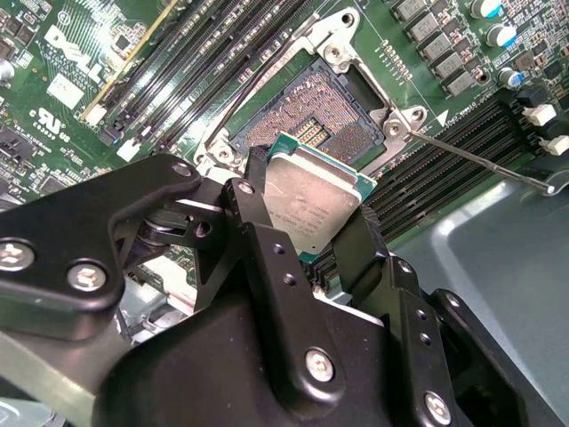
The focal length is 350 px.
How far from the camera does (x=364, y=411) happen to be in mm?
67

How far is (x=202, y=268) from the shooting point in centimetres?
10.9

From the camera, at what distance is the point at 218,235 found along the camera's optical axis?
0.111 meters

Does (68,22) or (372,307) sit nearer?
(372,307)

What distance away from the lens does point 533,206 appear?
17.5 centimetres

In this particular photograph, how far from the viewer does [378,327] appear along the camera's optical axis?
9.3 cm

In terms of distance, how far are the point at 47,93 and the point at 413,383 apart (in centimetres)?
18.9

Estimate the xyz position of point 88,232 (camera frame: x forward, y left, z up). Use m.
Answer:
(0.070, 0.039, -0.004)

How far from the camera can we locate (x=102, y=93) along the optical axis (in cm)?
16.2

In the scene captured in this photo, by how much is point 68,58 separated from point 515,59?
0.201 m

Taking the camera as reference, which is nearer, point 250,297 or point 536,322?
point 250,297

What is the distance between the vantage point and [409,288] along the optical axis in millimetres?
111

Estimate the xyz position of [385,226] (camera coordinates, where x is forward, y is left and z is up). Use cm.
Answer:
(20.5, -6.0, -0.9)

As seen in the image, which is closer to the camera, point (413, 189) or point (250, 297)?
point (250, 297)

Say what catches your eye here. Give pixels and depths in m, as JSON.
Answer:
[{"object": "flat linkage bar", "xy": [53, 222], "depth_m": 0.068}]

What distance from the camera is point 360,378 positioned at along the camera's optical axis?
0.073m

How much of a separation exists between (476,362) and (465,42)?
0.429 feet

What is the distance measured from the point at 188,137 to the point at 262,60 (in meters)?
0.052
